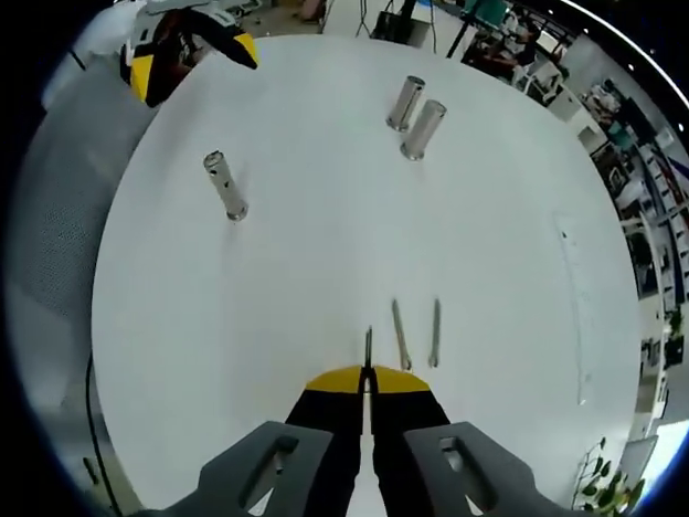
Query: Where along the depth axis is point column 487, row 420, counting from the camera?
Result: 141mm.
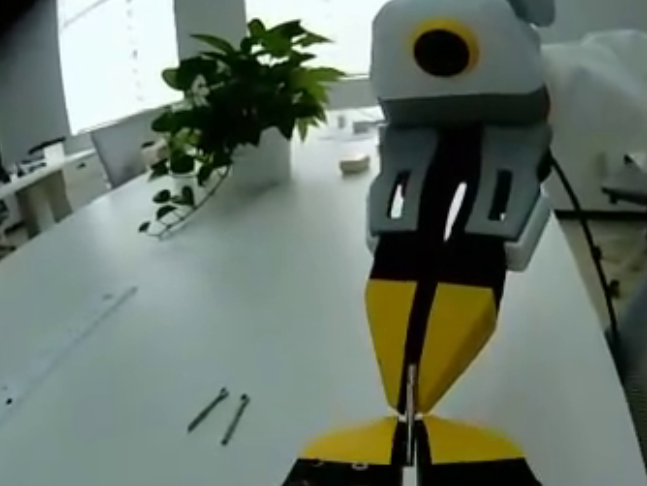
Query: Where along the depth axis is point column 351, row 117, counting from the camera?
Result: 1569mm.
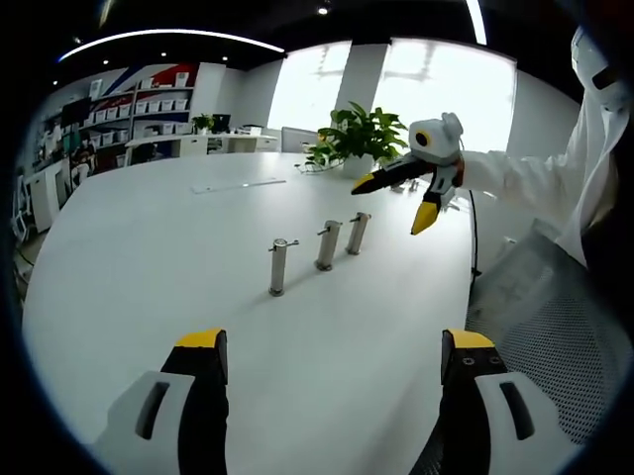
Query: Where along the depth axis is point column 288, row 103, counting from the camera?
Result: 3271mm.
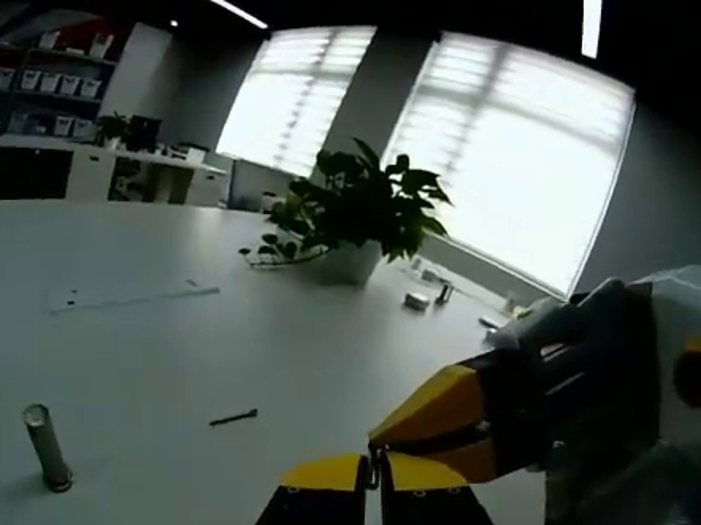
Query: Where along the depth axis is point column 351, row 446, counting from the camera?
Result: 296mm.
